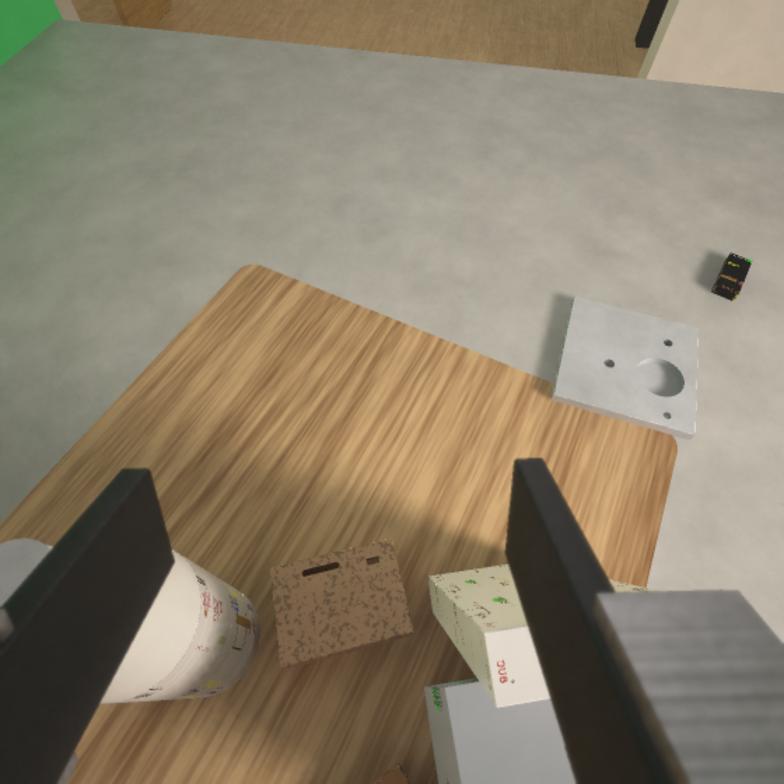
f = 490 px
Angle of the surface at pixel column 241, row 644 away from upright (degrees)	0
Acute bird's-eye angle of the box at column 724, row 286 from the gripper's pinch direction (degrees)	55
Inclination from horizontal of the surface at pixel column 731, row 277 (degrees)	0
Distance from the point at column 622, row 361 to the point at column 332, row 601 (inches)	13
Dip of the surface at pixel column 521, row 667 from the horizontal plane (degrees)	17
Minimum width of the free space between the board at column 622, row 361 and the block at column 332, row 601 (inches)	7
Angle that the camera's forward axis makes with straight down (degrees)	31
